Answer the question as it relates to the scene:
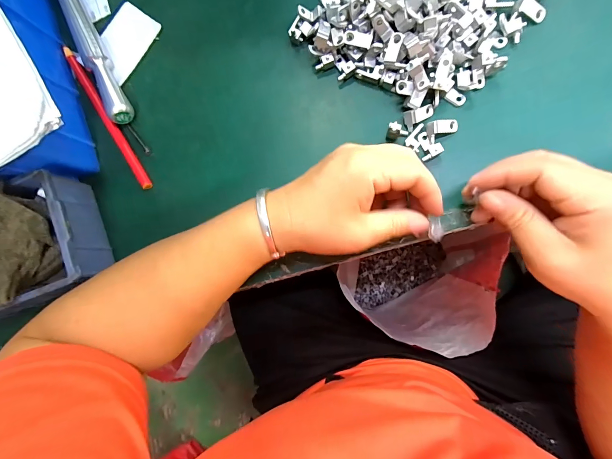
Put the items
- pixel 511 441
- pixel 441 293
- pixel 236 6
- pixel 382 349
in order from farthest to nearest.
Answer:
pixel 441 293 > pixel 382 349 > pixel 236 6 > pixel 511 441

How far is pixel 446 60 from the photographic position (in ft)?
0.757

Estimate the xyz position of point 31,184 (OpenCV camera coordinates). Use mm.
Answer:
(-221, -36, 241)

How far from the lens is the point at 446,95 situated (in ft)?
0.812

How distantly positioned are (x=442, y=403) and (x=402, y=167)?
195mm

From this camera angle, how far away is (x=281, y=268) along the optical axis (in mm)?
261

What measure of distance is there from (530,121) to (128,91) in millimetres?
362

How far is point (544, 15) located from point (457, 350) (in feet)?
1.202

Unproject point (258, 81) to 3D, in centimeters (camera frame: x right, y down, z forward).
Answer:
(-4.3, -13.6, 27.4)

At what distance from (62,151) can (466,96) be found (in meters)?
0.348

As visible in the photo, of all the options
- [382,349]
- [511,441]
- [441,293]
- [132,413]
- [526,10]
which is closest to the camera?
[132,413]

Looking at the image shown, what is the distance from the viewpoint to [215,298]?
219 mm

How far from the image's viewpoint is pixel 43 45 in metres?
0.278

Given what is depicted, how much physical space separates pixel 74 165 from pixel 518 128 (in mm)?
388

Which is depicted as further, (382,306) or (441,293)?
(382,306)

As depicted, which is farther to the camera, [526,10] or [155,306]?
[526,10]

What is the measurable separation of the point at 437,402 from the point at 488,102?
250mm

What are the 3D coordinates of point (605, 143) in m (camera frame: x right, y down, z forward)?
(0.238, -0.068, 0.237)

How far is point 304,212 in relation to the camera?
0.189 m

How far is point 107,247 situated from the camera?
0.905 ft

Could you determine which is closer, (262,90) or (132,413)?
(132,413)

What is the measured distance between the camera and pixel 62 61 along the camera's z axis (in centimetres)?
28.9

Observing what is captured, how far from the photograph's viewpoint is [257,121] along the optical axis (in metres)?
0.273
